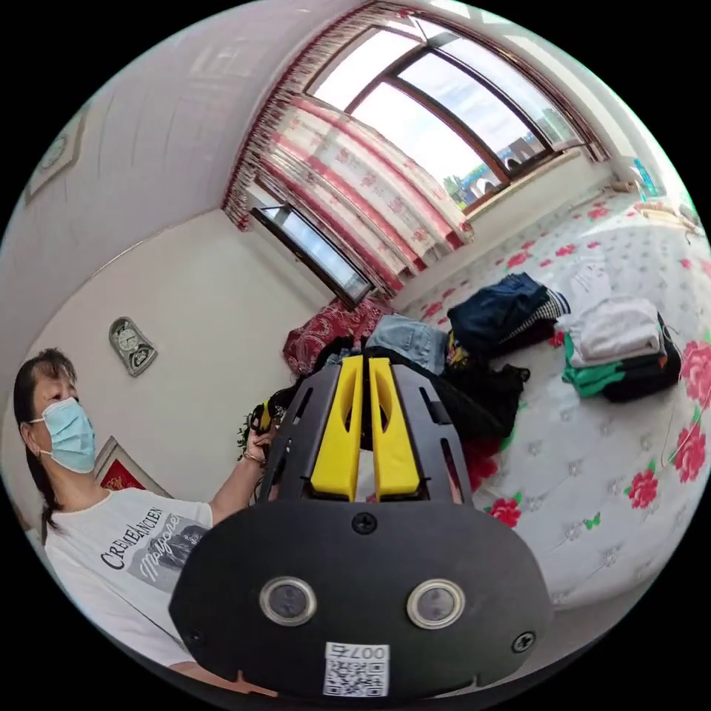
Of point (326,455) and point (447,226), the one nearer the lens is point (326,455).
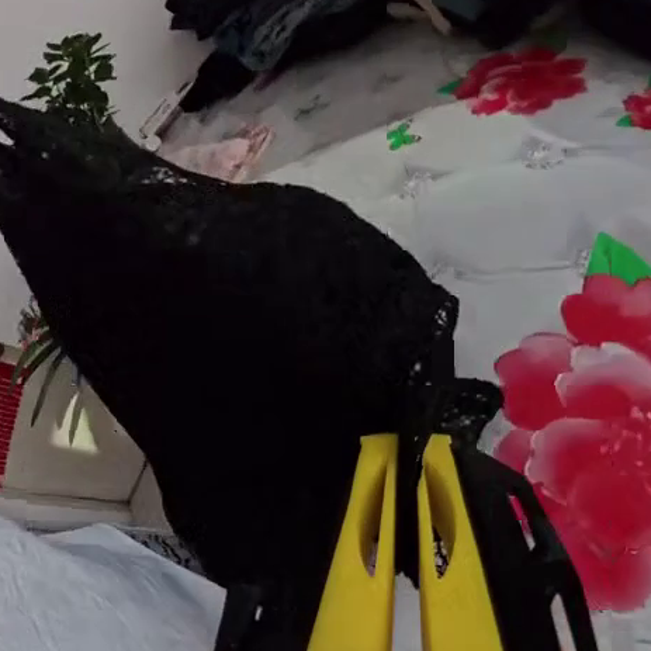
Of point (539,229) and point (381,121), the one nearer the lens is point (539,229).
